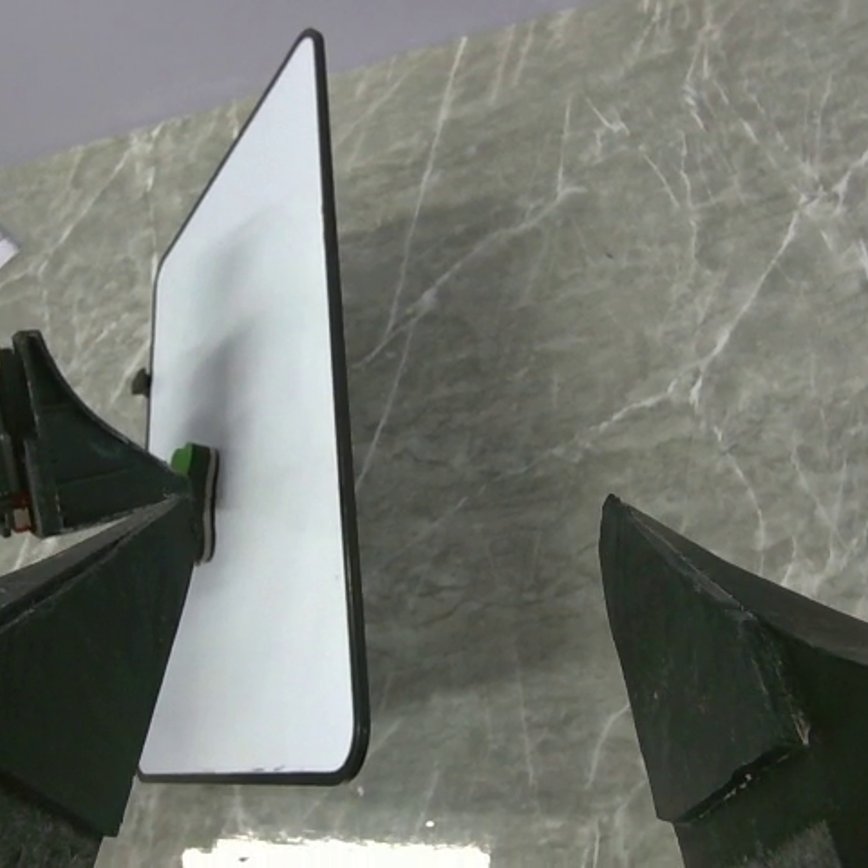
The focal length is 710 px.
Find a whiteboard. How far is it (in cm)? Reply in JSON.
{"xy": [264, 686], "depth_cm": 34.1}
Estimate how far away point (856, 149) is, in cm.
50.1
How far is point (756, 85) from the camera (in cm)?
54.1
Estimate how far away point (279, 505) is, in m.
0.359
